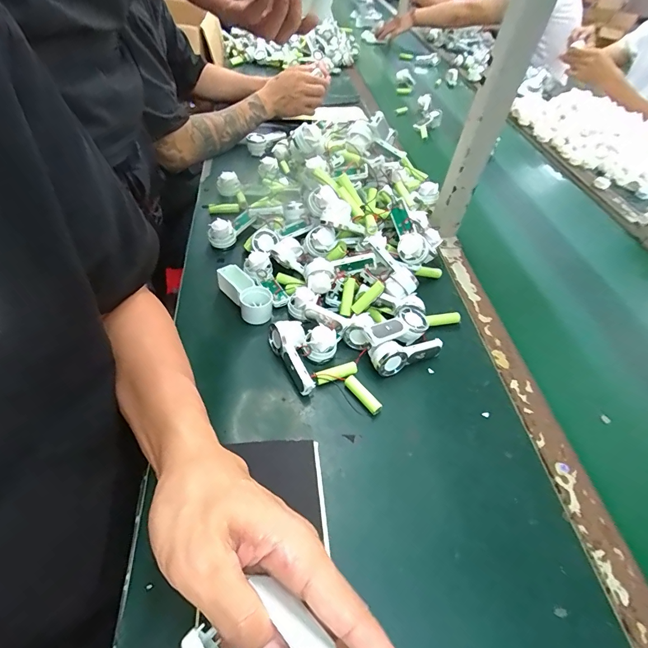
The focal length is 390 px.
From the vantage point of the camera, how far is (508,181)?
1047mm

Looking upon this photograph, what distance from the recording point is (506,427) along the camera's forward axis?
439 millimetres

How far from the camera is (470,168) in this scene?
643 millimetres

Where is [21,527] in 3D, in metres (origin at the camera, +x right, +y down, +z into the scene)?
(-0.198, 0.134, 0.253)

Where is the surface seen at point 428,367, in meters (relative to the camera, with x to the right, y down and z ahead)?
(0.131, 0.055, 0.483)

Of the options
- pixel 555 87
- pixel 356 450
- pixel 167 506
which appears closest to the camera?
pixel 167 506

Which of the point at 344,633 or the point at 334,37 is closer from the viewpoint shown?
the point at 344,633

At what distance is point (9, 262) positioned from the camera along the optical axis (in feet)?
0.697

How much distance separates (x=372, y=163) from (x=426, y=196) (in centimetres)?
16.7

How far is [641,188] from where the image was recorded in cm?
86.3

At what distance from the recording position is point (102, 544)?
300 mm

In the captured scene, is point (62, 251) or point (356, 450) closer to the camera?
point (62, 251)

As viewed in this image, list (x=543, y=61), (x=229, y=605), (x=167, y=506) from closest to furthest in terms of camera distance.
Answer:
(x=229, y=605), (x=167, y=506), (x=543, y=61)

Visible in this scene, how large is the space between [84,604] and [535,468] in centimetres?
42.5

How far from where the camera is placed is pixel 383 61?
1900 millimetres

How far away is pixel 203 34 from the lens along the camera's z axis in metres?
1.152

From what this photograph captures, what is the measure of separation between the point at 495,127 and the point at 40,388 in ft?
2.379

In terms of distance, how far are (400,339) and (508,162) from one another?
87.6 centimetres

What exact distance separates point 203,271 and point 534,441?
0.482 meters

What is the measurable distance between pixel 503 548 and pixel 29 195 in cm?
44.9

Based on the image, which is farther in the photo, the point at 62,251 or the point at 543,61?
the point at 543,61

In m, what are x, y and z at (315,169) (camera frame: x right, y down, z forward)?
(-0.013, -0.227, 0.566)

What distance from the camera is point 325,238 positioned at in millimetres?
525
